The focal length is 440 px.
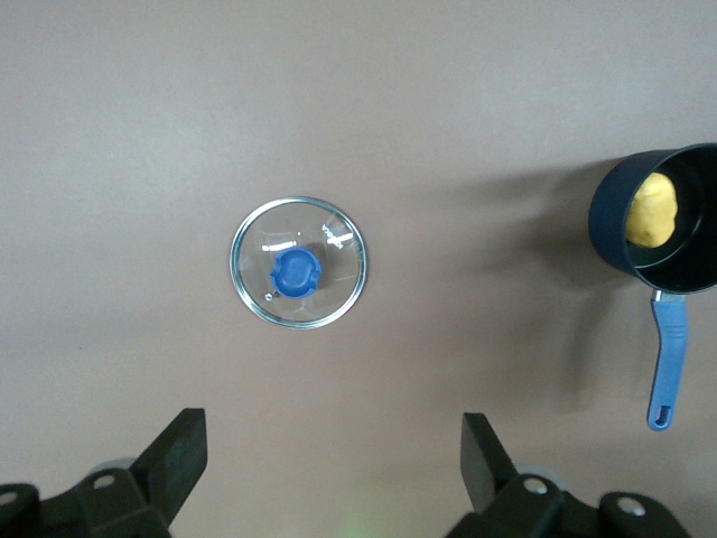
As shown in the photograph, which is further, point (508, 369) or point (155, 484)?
point (508, 369)

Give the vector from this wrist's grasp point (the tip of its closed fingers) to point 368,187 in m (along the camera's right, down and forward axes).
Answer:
(0.018, -0.169, 0.377)

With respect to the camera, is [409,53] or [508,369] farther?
[508,369]

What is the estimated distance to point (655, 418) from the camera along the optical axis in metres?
0.546

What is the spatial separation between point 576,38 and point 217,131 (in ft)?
1.442

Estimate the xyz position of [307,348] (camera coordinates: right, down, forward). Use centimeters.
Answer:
(-7.4, 10.0, 58.9)

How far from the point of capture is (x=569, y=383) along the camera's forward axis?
620mm

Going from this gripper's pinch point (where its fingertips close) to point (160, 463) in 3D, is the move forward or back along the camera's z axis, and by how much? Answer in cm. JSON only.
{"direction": "back", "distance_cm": 4.6}

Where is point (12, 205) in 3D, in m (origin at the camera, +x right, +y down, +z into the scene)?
(-0.427, -0.083, 0.526)

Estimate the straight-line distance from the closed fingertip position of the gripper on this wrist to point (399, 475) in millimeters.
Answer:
541

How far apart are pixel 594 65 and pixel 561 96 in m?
0.051

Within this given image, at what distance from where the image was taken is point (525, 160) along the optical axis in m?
0.541

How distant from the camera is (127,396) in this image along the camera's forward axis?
594mm

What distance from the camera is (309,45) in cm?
49.8

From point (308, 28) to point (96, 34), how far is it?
0.781ft

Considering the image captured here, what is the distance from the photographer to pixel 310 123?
1.703ft

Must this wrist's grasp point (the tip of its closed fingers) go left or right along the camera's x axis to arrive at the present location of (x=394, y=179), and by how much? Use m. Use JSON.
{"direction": "right", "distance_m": 0.051}

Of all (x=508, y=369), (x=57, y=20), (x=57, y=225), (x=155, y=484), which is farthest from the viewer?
(x=508, y=369)

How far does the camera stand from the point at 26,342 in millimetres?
569

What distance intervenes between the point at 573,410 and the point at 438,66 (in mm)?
510

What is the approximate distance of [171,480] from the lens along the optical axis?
0.125 m

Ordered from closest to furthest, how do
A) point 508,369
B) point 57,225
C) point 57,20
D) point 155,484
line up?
point 155,484 → point 57,20 → point 57,225 → point 508,369

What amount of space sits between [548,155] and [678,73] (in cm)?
17.9

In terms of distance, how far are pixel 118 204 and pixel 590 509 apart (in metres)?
0.574

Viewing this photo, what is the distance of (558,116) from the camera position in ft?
1.736

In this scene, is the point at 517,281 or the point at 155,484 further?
the point at 517,281

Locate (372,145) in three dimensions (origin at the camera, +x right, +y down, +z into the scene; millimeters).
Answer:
(13, -157, 529)
